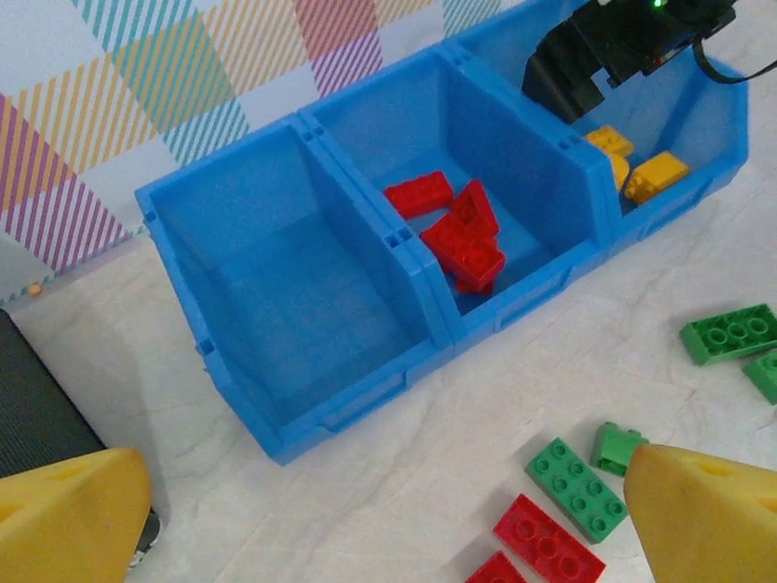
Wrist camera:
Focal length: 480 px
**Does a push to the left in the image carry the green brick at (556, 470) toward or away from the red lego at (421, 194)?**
toward

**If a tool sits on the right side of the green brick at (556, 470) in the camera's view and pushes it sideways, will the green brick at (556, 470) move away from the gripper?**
no

